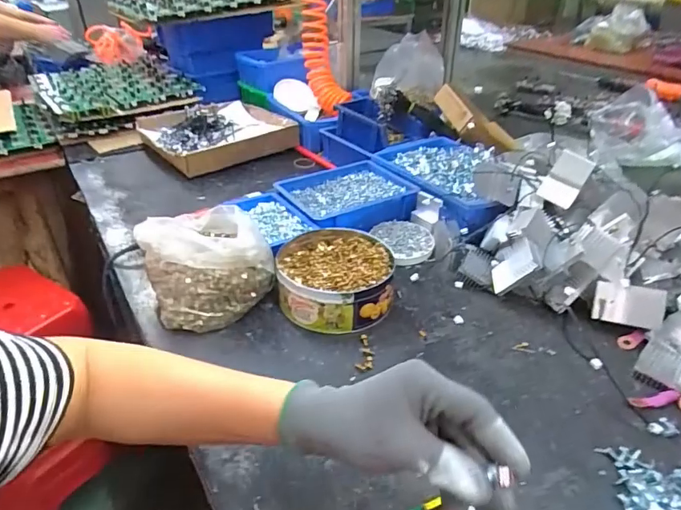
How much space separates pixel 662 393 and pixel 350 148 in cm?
68.6

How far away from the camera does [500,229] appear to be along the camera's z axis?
0.69 m

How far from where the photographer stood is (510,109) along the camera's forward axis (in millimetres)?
1328

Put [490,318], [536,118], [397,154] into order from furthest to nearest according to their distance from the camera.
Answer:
1. [536,118]
2. [397,154]
3. [490,318]

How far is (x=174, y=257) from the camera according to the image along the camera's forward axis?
55.0 centimetres

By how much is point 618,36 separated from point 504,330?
1893mm

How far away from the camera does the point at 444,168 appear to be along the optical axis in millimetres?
797

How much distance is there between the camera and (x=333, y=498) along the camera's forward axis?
40.2 cm

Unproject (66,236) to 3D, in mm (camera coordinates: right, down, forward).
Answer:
(-764, -51, 1322)

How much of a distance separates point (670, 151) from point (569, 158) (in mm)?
530

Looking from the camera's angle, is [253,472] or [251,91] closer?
[253,472]

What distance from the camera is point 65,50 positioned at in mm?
1508

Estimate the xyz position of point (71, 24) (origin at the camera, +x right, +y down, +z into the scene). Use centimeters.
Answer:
(-125.6, -107.8, 220.8)

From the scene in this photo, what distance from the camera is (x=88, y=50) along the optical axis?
57.83 inches

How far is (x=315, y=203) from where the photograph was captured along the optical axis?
0.78 m

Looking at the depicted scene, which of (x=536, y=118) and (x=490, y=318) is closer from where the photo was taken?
(x=490, y=318)

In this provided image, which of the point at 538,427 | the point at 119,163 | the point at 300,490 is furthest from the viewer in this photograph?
the point at 119,163

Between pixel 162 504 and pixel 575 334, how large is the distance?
1.05 m

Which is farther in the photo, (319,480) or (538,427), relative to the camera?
(538,427)

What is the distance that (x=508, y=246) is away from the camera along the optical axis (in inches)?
25.91

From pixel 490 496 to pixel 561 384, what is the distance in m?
0.29

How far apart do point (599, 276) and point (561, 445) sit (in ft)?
0.73

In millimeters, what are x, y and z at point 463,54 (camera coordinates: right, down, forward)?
(522, -856, 2031)
